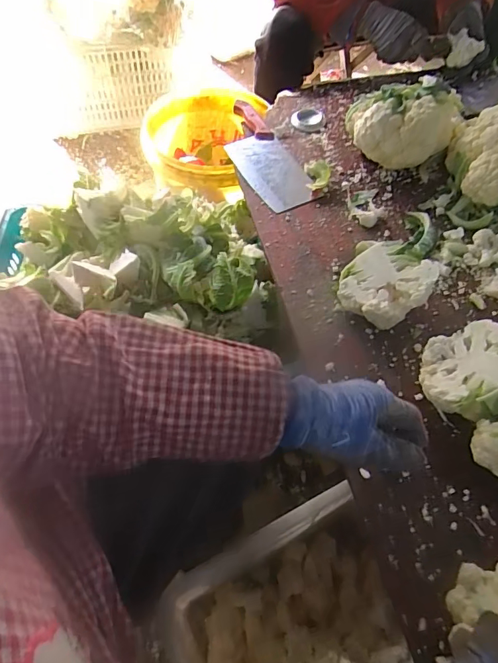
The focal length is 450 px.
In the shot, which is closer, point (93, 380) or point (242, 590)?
point (93, 380)

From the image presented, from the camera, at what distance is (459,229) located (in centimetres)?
64.4

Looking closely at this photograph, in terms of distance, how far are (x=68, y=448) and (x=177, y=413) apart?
0.082m

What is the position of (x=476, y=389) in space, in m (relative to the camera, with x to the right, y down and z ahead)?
(0.228, 0.058, 0.449)

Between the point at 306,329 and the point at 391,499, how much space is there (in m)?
0.222

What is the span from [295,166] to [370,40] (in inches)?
23.63

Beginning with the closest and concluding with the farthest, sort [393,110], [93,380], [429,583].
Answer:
[93,380], [429,583], [393,110]

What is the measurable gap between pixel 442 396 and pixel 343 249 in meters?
0.261

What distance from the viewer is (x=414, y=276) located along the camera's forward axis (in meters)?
0.543

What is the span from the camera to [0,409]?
0.258m

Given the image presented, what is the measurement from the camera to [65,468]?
0.337 meters

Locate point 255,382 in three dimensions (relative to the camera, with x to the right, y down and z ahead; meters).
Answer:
(0.005, 0.037, 0.327)

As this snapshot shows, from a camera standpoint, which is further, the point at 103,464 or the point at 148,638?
the point at 148,638

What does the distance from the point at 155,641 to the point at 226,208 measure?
0.677m

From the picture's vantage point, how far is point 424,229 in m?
0.649

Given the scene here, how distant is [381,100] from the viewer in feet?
2.159

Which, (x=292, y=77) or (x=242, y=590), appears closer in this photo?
(x=242, y=590)

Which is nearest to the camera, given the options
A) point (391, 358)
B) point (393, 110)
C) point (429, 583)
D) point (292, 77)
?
point (429, 583)

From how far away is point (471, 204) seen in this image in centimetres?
66.9

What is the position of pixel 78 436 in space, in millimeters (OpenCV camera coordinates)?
(-120, 74, 316)

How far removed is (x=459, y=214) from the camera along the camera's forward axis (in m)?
0.670

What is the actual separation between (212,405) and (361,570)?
0.540 metres

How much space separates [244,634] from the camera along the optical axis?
0.651m
